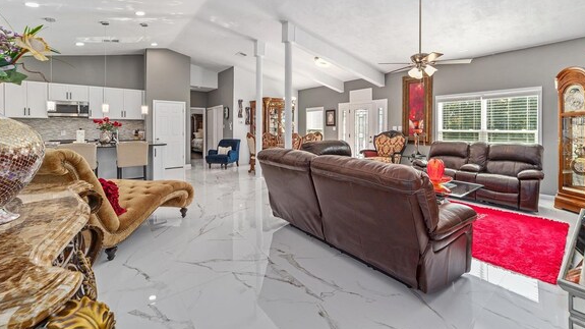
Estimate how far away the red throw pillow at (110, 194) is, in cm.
277.1
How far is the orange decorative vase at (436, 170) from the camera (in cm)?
334.4
